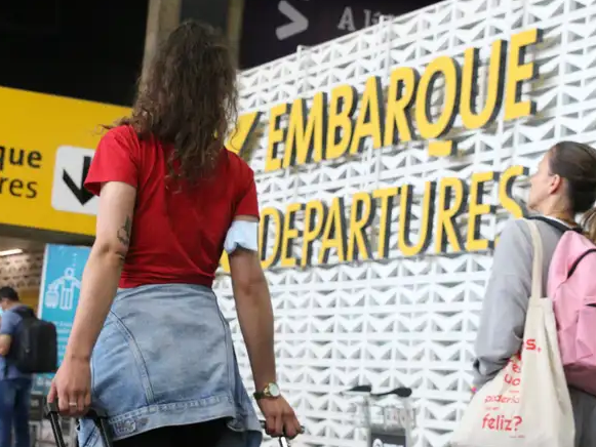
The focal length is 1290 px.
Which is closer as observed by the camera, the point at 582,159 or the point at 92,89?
the point at 582,159

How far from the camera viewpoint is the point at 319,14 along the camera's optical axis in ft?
51.4

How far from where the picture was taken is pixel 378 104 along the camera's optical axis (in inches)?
427

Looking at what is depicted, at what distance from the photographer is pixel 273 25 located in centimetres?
1545

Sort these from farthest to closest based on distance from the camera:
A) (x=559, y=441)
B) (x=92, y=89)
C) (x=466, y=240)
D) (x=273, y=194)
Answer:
1. (x=92, y=89)
2. (x=273, y=194)
3. (x=466, y=240)
4. (x=559, y=441)

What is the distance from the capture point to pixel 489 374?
3412 mm

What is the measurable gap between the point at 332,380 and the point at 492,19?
3330 millimetres

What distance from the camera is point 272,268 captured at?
1225cm

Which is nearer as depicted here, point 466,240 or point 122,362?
point 122,362

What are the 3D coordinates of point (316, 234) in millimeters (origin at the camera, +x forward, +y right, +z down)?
(11519, 164, 96)

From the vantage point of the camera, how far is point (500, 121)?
9334 mm

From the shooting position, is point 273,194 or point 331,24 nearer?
point 273,194

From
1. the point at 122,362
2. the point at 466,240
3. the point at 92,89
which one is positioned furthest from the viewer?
the point at 92,89

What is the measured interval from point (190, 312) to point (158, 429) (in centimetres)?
25

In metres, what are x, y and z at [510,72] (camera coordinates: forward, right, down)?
(9.26, 1.51, -1.08)

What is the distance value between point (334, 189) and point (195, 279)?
864 cm

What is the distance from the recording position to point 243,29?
15.3 metres

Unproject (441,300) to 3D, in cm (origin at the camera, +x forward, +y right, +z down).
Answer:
(972, 108, 58)

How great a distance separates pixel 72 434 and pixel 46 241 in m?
2.97

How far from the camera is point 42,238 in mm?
15307

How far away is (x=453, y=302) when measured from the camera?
9520 millimetres

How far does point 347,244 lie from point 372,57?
5.31 feet

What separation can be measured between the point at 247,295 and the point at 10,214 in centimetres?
1230
